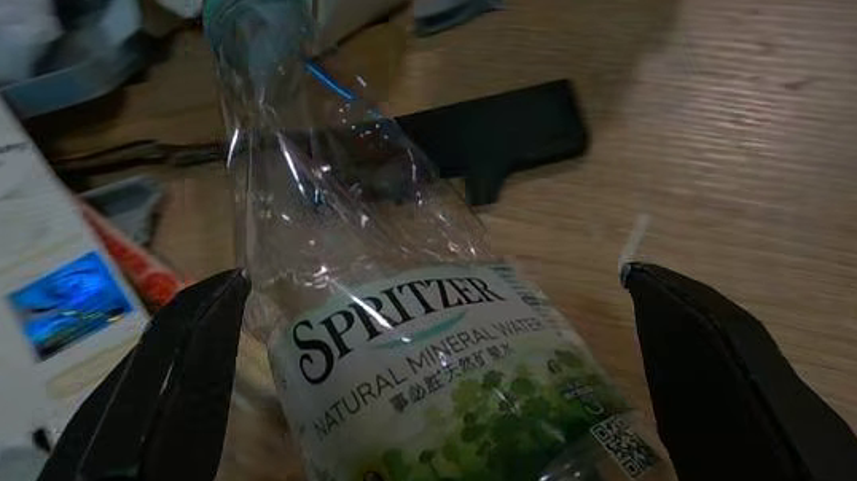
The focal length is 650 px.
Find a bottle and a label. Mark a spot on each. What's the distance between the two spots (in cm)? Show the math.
Bottle: pixel (475, 454), depth ≈ 9.4 cm
Label: pixel (437, 386), depth ≈ 10.1 cm
Offset across the image ≈ 0.9 cm
Depth offset = 10.1 − 9.4 = 0.7 cm
Straight-line distance = √(offset across the image² + depth offset²) = √(0.9² + 0.7²) = 1.1 cm
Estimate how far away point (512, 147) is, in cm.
16.8
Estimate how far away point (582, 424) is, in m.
0.10
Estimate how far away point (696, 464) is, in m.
0.08
